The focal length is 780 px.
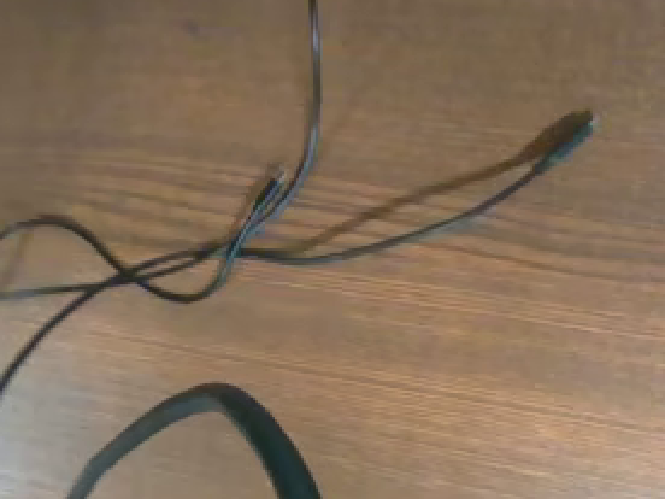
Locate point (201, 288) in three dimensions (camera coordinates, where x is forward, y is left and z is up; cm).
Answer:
(44.2, 7.4, -2.2)

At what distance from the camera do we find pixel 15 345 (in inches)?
18.26

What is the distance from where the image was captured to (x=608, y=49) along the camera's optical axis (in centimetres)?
41.0

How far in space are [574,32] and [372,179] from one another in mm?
130

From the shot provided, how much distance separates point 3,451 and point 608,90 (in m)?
0.397

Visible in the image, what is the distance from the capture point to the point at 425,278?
1.364 ft

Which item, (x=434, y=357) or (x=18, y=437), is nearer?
(x=434, y=357)

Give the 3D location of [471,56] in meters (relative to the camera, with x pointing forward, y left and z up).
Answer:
(0.425, -0.074, 0.102)

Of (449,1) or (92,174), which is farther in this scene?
(92,174)

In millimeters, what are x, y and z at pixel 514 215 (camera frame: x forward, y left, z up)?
(409, -95, 17)

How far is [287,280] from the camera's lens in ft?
1.417

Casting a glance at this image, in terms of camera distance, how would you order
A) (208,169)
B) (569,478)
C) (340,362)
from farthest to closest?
(208,169) > (340,362) > (569,478)

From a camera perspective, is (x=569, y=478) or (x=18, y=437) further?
(x=18, y=437)

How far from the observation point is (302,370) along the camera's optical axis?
0.424 meters

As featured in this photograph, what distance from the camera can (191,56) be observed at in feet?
1.510

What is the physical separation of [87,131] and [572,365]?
306mm

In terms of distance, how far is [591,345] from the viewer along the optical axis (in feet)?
1.291

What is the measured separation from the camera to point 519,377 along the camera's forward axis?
1.309 feet

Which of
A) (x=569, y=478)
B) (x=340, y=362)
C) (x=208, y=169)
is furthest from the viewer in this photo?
(x=208, y=169)

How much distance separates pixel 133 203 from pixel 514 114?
219 millimetres

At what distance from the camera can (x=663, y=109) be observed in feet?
1.313

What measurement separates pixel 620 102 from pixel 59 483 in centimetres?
37.5

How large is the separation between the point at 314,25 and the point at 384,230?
123 millimetres
